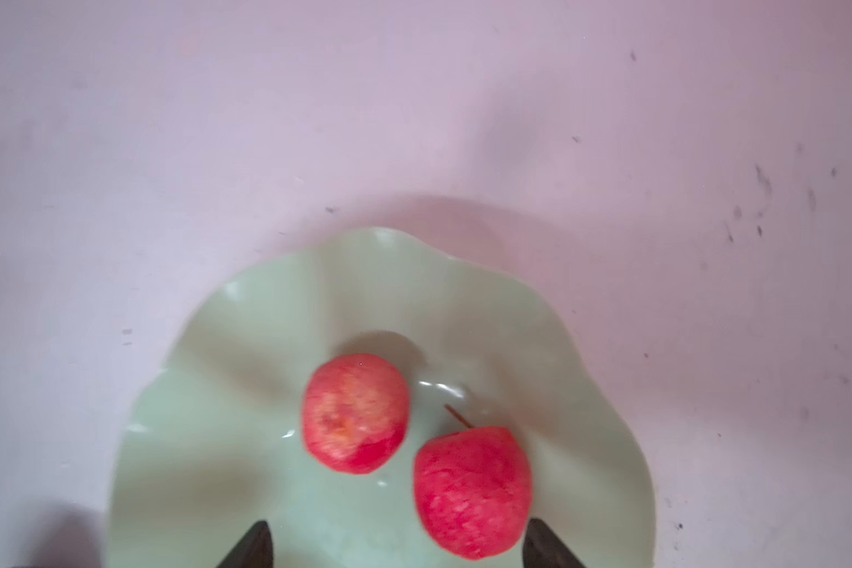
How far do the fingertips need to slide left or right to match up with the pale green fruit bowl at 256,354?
2.8 inches to the left

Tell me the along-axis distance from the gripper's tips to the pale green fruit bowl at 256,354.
4.1 inches

